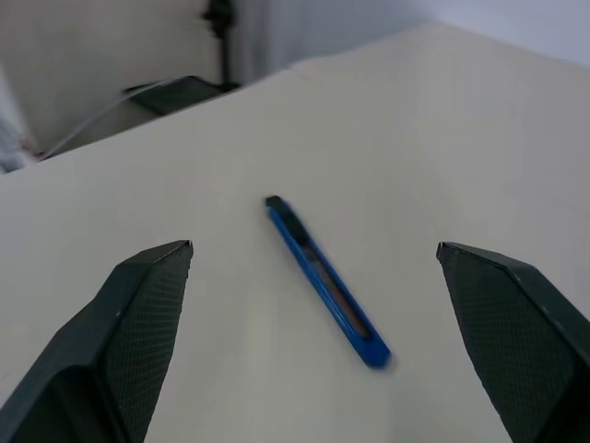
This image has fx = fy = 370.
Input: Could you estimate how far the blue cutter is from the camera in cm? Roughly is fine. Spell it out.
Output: twenty centimetres
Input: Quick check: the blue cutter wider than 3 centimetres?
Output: no
